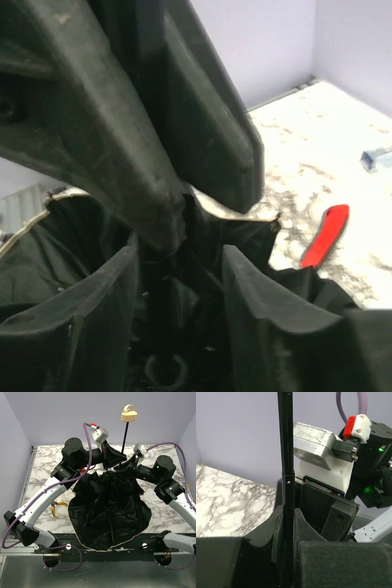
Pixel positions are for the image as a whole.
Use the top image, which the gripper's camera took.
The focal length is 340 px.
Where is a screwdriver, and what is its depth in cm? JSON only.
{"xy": [324, 237], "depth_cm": 54.1}
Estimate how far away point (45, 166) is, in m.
0.088
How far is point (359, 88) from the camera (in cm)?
75.8
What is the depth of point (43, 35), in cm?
6.8
